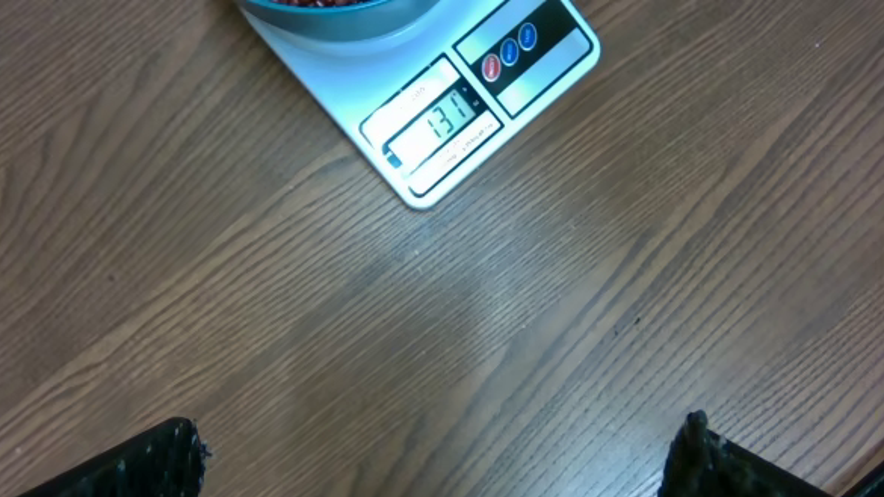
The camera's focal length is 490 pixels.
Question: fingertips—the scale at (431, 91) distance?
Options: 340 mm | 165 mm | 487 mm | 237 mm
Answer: 237 mm

